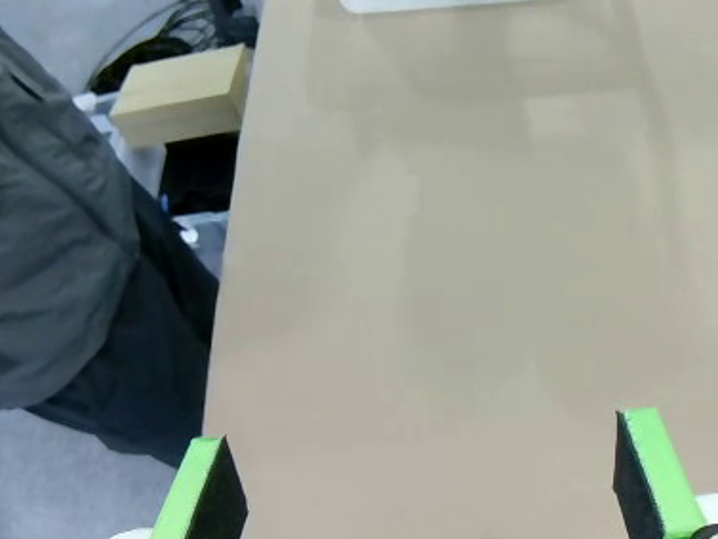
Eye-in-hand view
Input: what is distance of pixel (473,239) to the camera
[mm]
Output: About 572 mm
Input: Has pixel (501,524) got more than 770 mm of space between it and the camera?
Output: No
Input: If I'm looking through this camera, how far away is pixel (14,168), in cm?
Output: About 53.9 cm
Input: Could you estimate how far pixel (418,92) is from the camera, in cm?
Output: About 65.3 cm
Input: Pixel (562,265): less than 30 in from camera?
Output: Yes
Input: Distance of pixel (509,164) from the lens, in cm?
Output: About 59.5 cm
